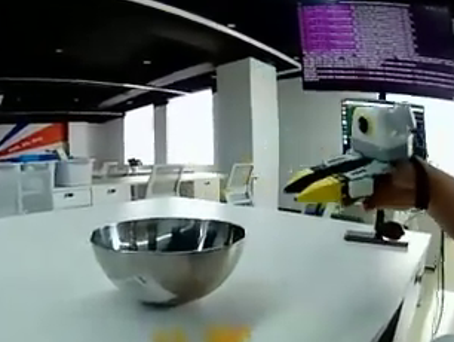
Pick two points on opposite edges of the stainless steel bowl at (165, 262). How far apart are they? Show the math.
Real size ~ 15.6 cm
Edge pixels: (98, 262), (236, 262)
Size in pixels = 236 - 98 = 138 px
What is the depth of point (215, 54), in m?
4.479
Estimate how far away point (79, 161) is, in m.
2.655
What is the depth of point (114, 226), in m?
0.434
